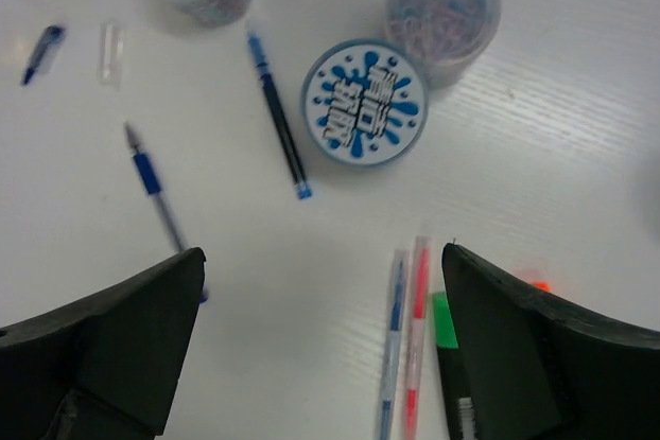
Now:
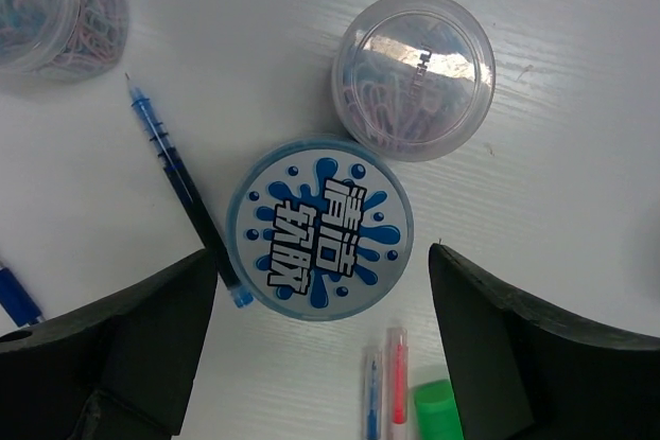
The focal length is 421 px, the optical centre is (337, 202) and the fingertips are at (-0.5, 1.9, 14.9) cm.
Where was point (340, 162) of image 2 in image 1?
[380, 55]
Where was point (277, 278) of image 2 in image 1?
[330, 133]
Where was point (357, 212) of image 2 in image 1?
[389, 90]
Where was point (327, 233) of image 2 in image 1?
[367, 104]
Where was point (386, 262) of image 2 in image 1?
[407, 128]
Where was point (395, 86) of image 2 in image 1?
[428, 20]
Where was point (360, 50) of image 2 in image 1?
out of view
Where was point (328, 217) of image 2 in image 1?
[369, 93]
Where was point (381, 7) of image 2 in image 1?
out of view
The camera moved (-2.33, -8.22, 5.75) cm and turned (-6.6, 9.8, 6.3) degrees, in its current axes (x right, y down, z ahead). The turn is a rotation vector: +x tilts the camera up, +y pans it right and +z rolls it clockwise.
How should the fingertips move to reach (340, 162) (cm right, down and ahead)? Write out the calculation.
Match in image 1: (380, 55)
Lens distortion: small
Without the rotation = (380, 55) rotated by (6.6, -9.8, -6.3) degrees = (288, -2)
Shift in y = -2 - 162 = -164 px
Pixels from centre = -2 - 202 = -204 px
Depth = (focal length * move down - pixels from centre * move ahead) / shift = (421 * (-8.22) - (-204) * 5.75) / (-164) = (-3460.62 - (-1173)) / (-164) = -2287.62 / (-164) = 13.9 cm
Right of the camera = (x - centre x) * depth / focal length = (340 - 337) * 13.9 / 421 = 0.1 cm
Down from the camera = (y - centre y) * depth / focal length = (162 - 202) * 13.9 / 421 = -1.3 cm
From the fingertips = (right, down, depth) - fingertips = (0.1, -1.3, 13.9) - (-0.5, 1.9, 14.9) = (0.6, -3.2, -1.0) cm
Would closing now pinch that exact spot? no
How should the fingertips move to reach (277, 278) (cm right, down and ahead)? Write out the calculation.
Match in image 1: (330, 133)
Lens distortion: small
Without the rotation = (330, 133) rotated by (6.6, -9.8, -6.3) degrees = (245, 85)
Shift in y = 85 - 278 = -193 px
Pixels from centre = 85 - 202 = -117 px
Depth = (focal length * move down - pixels from centre * move ahead) / shift = (421 * (-8.22) - (-117) * 5.75) / (-193) = (-3460.62 - (-672.75)) / (-193) = -2787.87 / (-193) = 14.4 cm
Right of the camera = (x - centre x) * depth / focal length = (277 - 337) * 14.4 / 421 = -2.1 cm
Down from the camera = (y - centre y) * depth / focal length = (278 - 202) * 14.4 / 421 = 2.6 cm
From the fingertips = (right, down, depth) - fingertips = (-2.1, 2.6, 14.4) - (-0.5, 1.9, 14.9) = (-1.6, 0.7, -0.5) cm
Would closing now pinch that exact spot? yes
